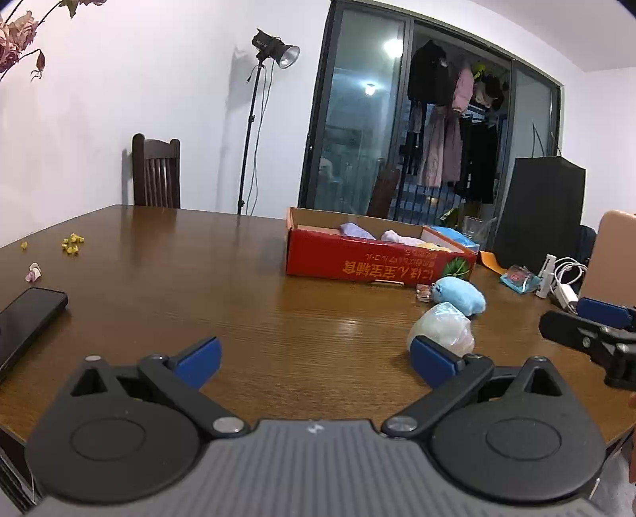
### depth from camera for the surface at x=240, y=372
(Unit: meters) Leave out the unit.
0.229

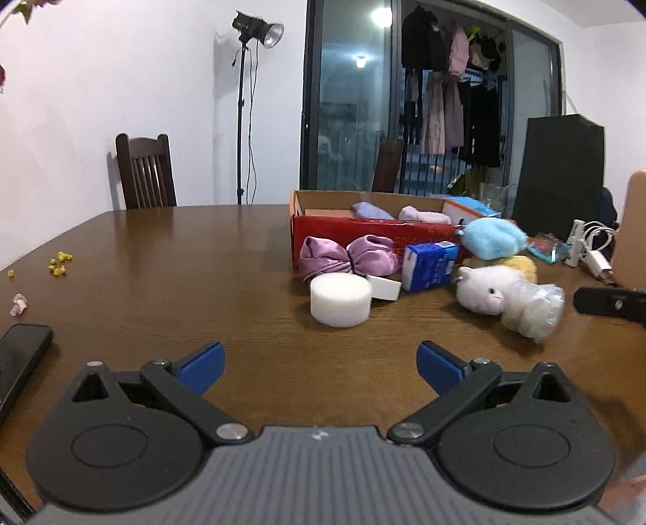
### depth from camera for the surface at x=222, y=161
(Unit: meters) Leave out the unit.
1.868

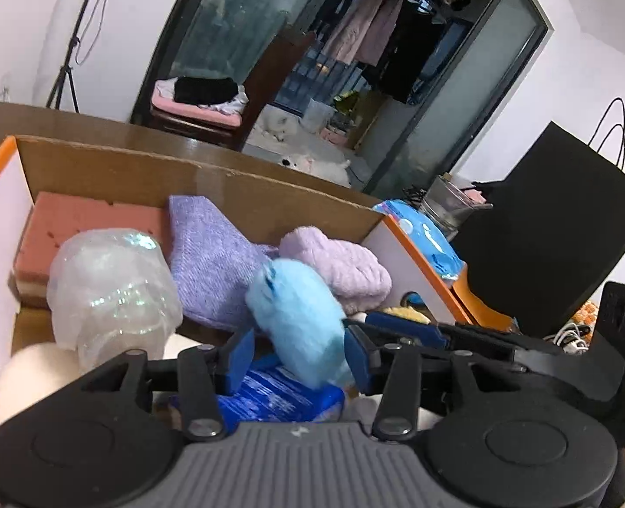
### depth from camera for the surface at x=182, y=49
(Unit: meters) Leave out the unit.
1.353

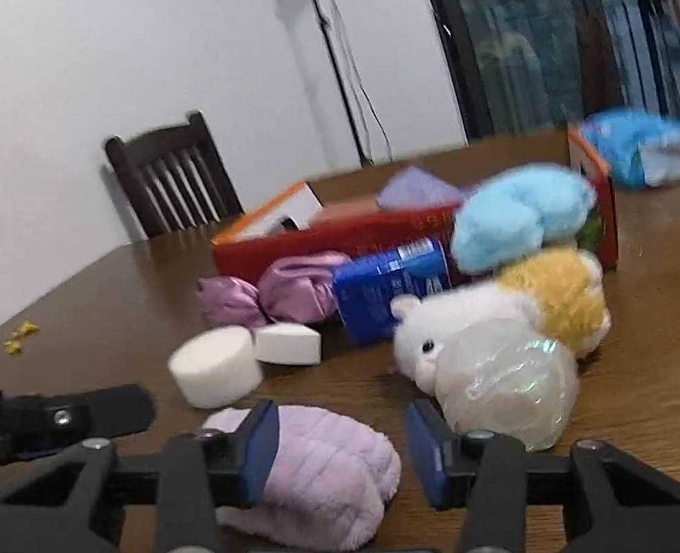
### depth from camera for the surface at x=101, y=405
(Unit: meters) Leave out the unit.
0.157

